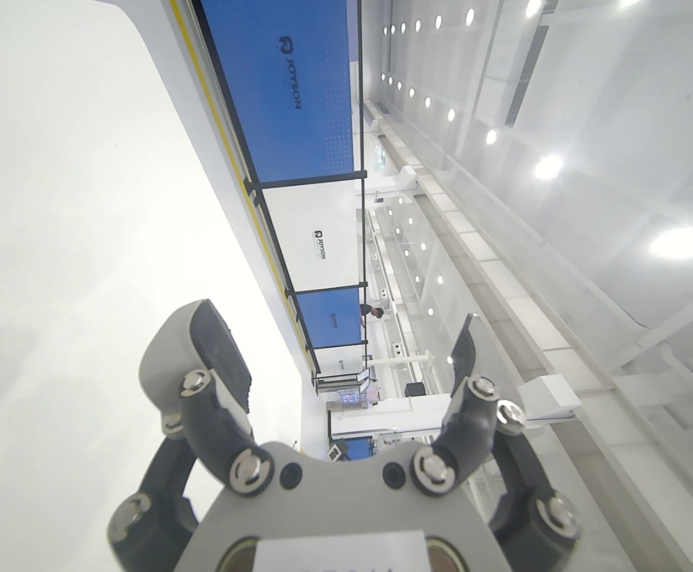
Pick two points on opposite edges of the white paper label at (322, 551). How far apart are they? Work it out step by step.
True span: about 3.3 cm
Edge pixels: (256, 551), (426, 551)
Span in pixels = 426 - 256 = 170 px
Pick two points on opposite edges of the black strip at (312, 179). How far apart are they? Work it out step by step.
True span: about 102.6 cm
Edge pixels: (250, 187), (366, 174)
Span in pixels = sqrt((366 - 250)^2 + (187 - 174)^2) = 117 px
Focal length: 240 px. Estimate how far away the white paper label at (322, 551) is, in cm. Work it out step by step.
Distance from the camera = focal length * true span / span in pixels = 240 * 3.3 / 170 = 4.7 cm
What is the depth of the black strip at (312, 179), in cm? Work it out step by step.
Distance from the camera = focal length * true span / span in pixels = 240 * 102.6 / 117 = 210.5 cm
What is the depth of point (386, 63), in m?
5.840
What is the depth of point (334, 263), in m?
2.736
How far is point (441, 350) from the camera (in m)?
4.856
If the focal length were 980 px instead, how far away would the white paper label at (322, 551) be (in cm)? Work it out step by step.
Distance from the camera = focal length * true span / span in pixels = 980 * 3.3 / 170 = 19.0 cm
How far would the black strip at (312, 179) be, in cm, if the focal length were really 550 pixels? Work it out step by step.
Distance from the camera = focal length * true span / span in pixels = 550 * 102.6 / 117 = 482.3 cm
